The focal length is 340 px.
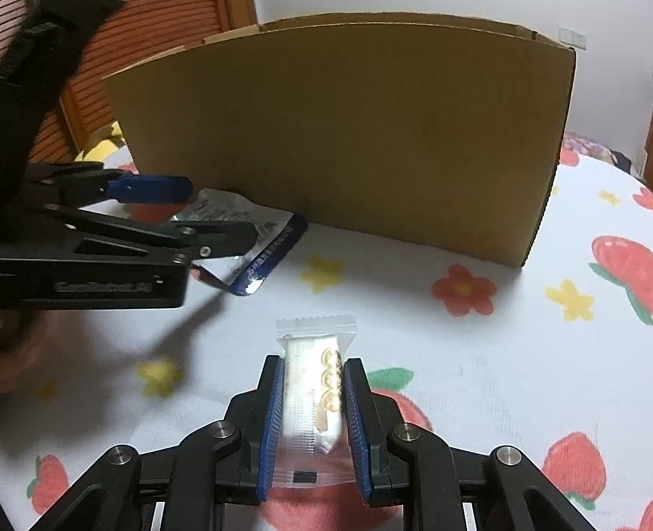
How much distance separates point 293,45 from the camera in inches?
5.15

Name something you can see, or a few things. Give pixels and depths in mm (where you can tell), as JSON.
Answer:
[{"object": "round table", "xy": [512, 366], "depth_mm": 128}, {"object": "packet", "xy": [260, 238]}, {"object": "cardboard box", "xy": [375, 135], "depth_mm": 152}]

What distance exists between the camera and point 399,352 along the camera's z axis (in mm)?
141

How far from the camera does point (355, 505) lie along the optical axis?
9.6cm

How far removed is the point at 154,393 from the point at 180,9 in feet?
3.927

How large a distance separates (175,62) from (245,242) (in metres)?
0.118

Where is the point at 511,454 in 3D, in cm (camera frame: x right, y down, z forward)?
(4.4, 4.3, 6.1)

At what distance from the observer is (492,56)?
10.2 cm

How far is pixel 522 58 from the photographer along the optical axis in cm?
9.6

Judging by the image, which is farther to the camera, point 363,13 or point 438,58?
point 363,13

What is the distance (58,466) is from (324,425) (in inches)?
5.36

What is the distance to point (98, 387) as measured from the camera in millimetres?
135

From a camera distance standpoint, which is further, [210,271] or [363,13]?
[363,13]

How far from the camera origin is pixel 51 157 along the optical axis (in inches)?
25.00

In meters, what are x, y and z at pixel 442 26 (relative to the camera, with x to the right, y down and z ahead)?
(0.046, -0.093, 0.102)

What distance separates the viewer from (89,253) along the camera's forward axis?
0.091 metres

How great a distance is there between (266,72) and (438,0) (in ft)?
6.254

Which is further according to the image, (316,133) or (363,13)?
(363,13)
